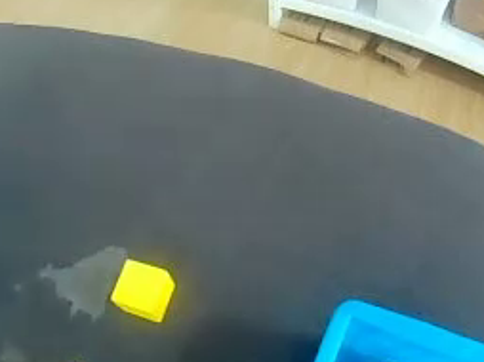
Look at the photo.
If the gripper fingers can only open to 2 cm, is the yellow cube at pixel <143, 288> too wide to fit between them?
Yes.
Right or left? Which way must the yellow cube at pixel <143, 288> be moved for it to appear horizontally centred in the photo?
Right.
